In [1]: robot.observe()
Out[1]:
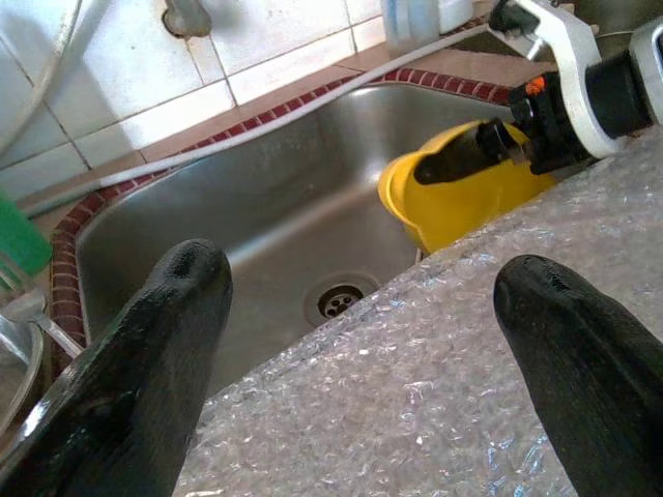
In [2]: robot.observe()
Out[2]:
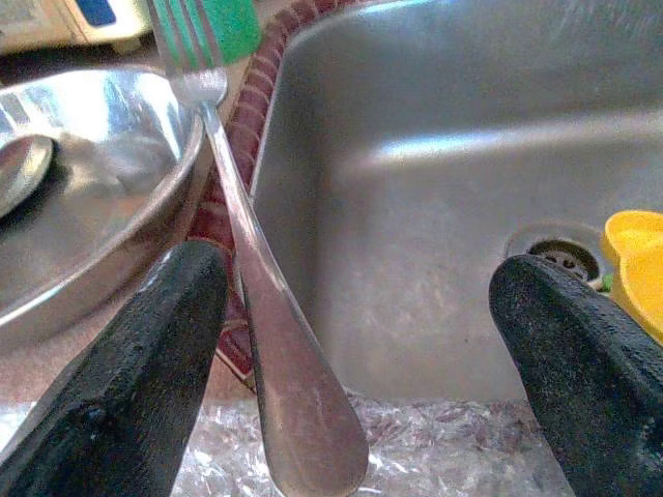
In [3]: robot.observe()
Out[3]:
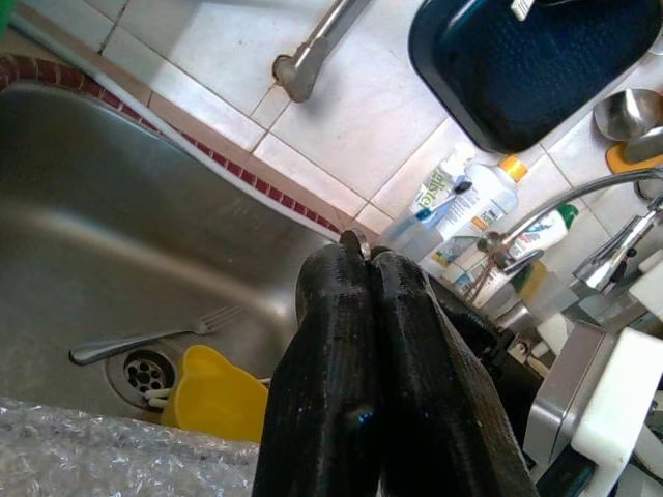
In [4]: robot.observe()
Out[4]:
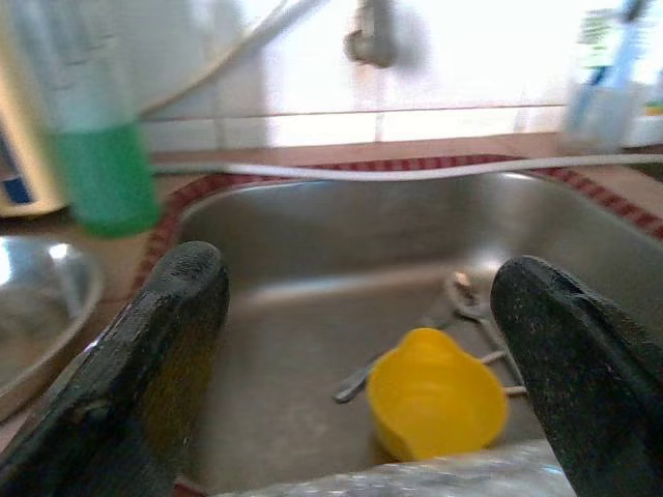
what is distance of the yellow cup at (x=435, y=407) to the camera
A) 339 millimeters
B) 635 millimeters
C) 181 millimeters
A)
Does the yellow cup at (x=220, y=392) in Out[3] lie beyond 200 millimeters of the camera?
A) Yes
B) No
A)
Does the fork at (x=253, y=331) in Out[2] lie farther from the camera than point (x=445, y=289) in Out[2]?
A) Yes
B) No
B)
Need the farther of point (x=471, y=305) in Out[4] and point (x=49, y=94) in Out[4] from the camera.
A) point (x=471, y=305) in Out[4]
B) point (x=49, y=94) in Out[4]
A)
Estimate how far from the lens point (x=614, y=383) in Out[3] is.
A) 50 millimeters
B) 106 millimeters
B)
